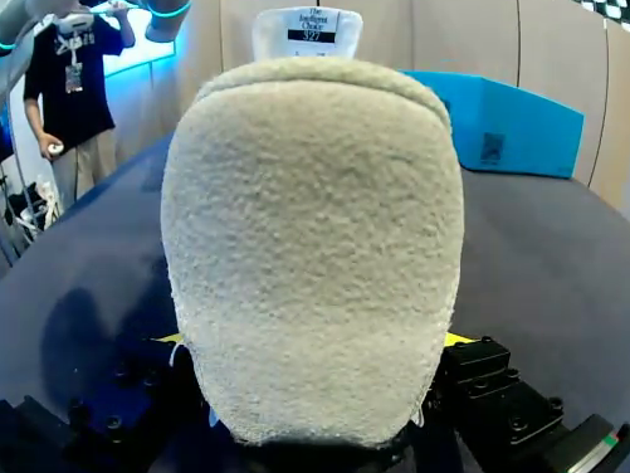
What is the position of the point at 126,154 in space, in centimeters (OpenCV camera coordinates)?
(-165.0, -70.7, 180.3)

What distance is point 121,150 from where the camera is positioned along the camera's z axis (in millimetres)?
1770

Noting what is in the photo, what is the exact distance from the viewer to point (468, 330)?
0.13 m

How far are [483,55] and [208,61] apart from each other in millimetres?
1939

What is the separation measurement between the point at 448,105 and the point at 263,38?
34.5 centimetres

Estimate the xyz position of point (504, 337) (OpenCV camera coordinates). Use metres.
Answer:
(0.112, 0.061, 0.119)

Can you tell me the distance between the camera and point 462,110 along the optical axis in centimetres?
32.3

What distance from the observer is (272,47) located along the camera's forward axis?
0.14 metres

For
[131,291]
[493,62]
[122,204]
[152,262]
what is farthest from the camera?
[493,62]

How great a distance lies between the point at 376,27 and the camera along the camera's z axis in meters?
1.23

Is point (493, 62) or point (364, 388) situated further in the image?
point (493, 62)

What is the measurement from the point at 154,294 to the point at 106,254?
0.322 ft

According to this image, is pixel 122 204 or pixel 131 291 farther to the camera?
pixel 122 204

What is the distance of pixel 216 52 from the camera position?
4.817ft

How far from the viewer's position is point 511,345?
4.50 inches

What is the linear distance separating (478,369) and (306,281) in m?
0.06

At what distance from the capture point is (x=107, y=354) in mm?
114

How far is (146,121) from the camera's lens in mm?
1648

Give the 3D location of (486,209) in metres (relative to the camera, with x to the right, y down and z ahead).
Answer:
(0.185, -0.028, 0.242)

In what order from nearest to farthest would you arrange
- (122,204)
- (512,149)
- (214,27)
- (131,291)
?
(131,291) < (122,204) < (512,149) < (214,27)

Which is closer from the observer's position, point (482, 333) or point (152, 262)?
point (482, 333)

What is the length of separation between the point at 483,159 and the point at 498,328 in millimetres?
295

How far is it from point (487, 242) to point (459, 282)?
0.218ft
